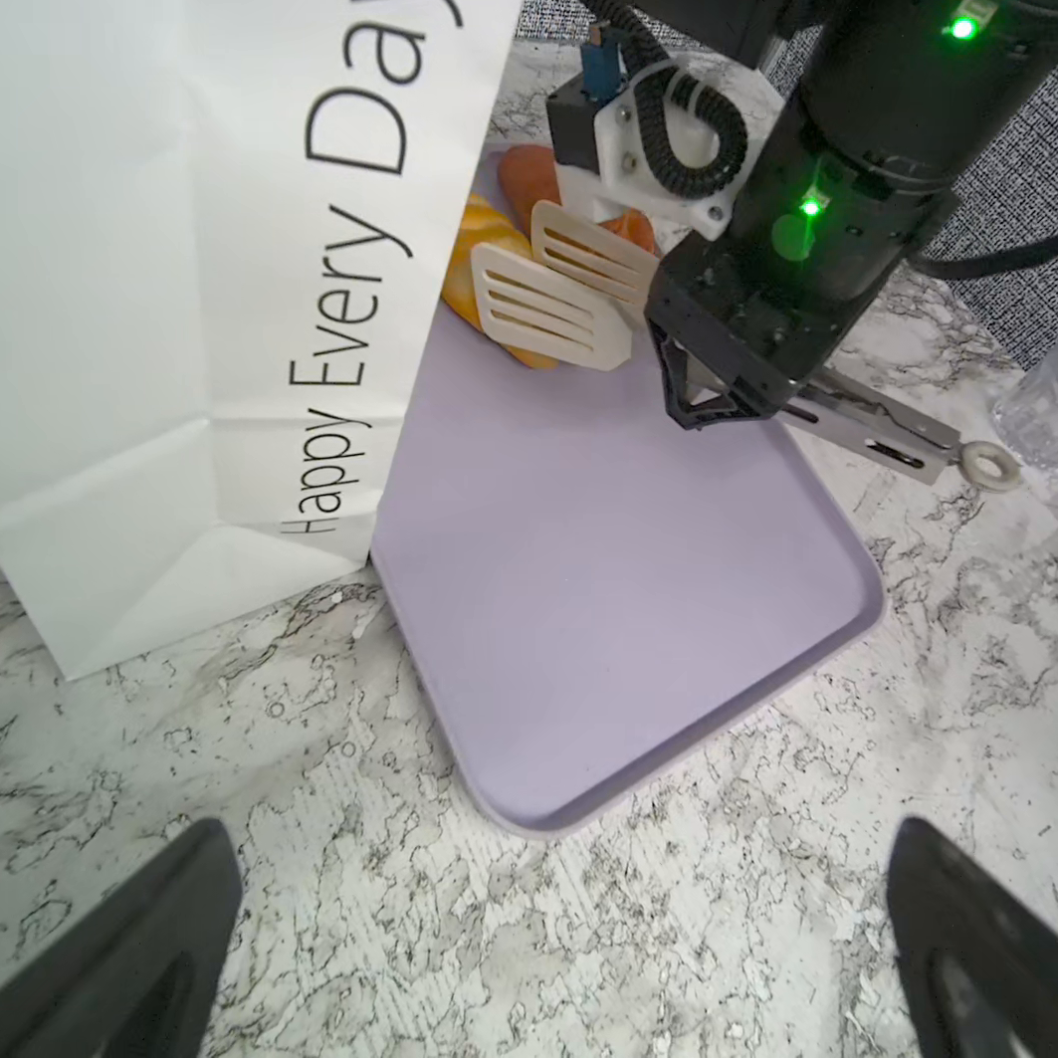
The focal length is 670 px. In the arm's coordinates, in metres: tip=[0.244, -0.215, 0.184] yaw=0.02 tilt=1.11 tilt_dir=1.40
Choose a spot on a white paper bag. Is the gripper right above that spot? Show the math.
White paper bag: at (36, 224)
Where the gripper would land: (371, 931)
Error right in the image: about -0.093 m
Error up in the image: about 0.085 m
Image right, in the arm's axes = (cos(yaw), sin(yaw)) = (cos(0.02), sin(0.02)) = (1.000, 0.020)
Image up, in the arm's axes = (-sin(yaw), cos(yaw)) = (-0.020, 1.000)
Move = error right * image right + error up * image up = -0.093 * (1.000, 0.020) + 0.085 * (-0.020, 1.000) = (-0.095, 0.083) m
Target = tip + move = (0.244, -0.215) + (-0.095, 0.083) = (0.149, -0.132) m
Distance to move = sqrt((-0.095)^2 + 0.083^2) = 0.126 m
Lined up (within 0.02 m)? 0.126 >= 0.02, so no
